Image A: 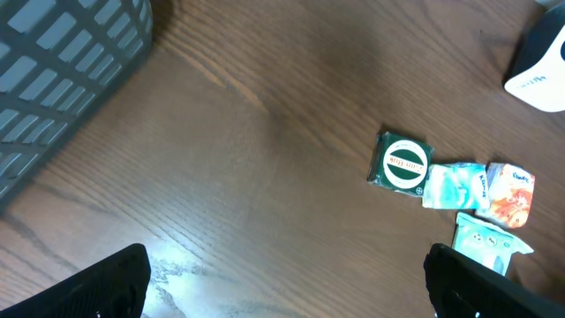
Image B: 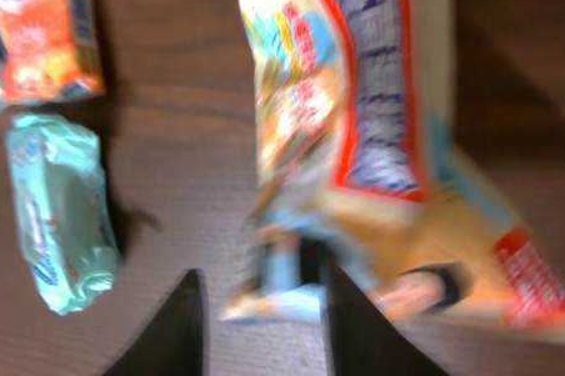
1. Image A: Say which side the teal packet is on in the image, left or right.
Right
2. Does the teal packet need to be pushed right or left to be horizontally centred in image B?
Right
